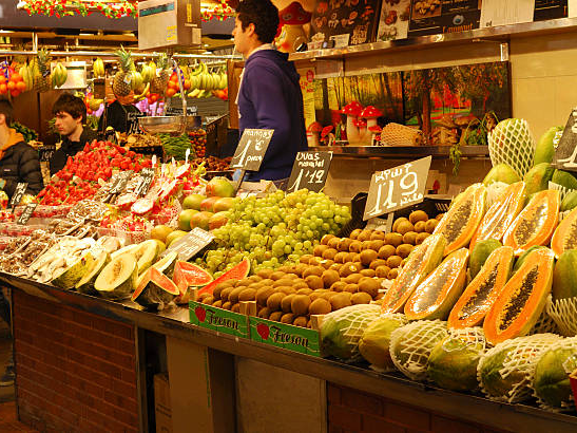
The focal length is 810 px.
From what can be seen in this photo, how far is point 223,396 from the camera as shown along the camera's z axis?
9.90ft

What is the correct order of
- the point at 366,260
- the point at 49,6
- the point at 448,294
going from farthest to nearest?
the point at 49,6 → the point at 366,260 → the point at 448,294

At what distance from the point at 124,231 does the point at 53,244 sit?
456mm

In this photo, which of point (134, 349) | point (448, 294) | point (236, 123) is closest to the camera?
point (448, 294)

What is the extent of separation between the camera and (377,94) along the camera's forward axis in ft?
20.5

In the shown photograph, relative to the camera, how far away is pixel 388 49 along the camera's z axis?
19.6 feet

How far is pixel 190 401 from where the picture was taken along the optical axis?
10.2ft

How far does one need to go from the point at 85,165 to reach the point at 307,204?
2.27 metres

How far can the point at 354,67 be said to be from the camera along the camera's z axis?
6630mm

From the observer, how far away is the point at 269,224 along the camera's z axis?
3355 millimetres

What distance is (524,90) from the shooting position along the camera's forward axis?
5.39 m

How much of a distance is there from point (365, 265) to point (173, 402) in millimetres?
1033

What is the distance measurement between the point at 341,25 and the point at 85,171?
2.44 metres

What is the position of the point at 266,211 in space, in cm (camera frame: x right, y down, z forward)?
(-9, -2, 337)

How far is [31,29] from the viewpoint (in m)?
10.8

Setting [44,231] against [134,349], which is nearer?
[134,349]

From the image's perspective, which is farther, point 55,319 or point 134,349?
point 55,319

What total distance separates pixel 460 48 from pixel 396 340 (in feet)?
13.6

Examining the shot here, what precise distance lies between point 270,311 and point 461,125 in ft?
11.2

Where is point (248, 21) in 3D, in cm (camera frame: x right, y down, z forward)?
(-23, -111, 459)

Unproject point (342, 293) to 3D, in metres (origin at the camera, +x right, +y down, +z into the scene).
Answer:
(0.16, 0.23, 2.47)

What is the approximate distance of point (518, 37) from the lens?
5344 mm
